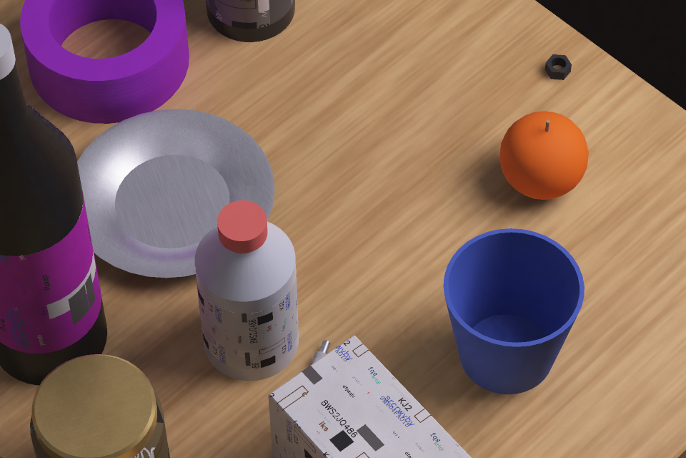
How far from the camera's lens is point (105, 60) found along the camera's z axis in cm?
147.1

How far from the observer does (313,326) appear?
140.4 centimetres

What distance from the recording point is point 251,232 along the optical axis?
4.204 feet

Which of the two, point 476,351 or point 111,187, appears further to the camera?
point 111,187

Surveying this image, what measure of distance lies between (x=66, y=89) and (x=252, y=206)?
0.244m

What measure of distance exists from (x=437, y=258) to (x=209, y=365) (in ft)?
0.564

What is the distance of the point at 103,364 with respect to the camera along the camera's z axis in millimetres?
1276

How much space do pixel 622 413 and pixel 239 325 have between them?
0.830 feet

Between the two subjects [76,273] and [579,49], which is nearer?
[76,273]

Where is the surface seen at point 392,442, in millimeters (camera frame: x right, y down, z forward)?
(29, 127, 1268)

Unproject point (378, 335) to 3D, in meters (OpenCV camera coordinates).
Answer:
(0.023, 0.070, 1.400)

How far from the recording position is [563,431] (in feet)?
4.458

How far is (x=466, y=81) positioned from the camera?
1520mm

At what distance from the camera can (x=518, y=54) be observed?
153.4cm

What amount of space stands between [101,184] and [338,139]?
0.168 metres

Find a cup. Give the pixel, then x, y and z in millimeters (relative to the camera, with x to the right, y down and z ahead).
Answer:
(511, 306), at (111, 51, 1398)

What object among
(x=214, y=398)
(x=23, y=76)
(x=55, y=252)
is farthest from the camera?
(x=23, y=76)

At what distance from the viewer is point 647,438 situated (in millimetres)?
1356

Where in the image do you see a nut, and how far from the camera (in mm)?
(560, 62), 1525 mm
